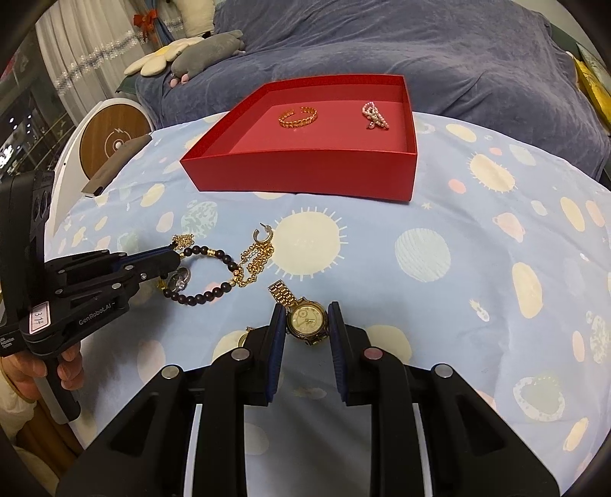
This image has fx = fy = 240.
### The point at (397, 267) is less than 10 inches from camera, true? (yes/no)
Yes

### Let me know the depth of the point at (227, 70).
~29.2 inches

### The point at (227, 70) and the point at (439, 184): distance?
~38.8 inches

